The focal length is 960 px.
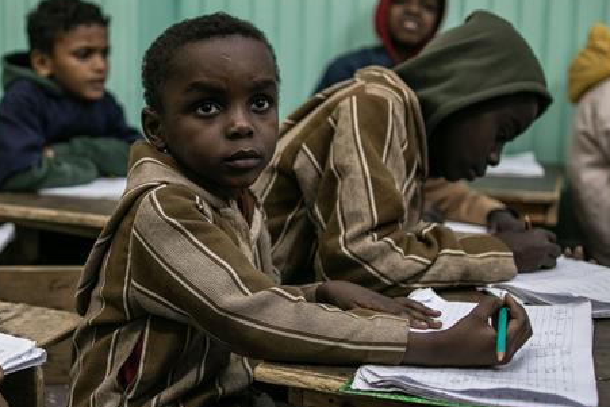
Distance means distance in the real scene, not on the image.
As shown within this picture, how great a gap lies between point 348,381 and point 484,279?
60 centimetres

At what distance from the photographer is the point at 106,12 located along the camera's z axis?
3794 millimetres

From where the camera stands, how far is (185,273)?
4.73ft

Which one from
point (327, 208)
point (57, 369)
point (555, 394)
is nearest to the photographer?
point (555, 394)

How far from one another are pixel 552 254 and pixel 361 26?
211cm

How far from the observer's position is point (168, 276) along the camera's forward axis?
1.45 meters

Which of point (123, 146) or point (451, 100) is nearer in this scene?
point (451, 100)

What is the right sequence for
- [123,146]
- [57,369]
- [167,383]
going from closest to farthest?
[167,383], [57,369], [123,146]

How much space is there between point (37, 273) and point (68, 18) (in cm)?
98

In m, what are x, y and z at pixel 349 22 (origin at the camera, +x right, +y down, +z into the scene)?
(0.18, -0.76, 4.03)

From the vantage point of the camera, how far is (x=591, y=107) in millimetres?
3282

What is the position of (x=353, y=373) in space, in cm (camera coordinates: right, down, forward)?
(7, 24, 139)

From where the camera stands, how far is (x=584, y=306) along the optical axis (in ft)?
5.46

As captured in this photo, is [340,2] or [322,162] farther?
[340,2]

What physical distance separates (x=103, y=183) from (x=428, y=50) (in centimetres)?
131

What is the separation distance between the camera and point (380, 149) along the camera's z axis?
1.88 m

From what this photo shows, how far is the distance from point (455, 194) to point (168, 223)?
1332 mm

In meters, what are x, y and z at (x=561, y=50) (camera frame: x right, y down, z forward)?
(1.01, -0.61, 3.90)

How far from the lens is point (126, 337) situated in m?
1.56

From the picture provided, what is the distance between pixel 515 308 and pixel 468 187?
146cm

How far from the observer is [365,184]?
183cm

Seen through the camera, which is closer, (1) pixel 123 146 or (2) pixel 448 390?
(2) pixel 448 390

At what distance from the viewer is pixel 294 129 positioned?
6.74 ft
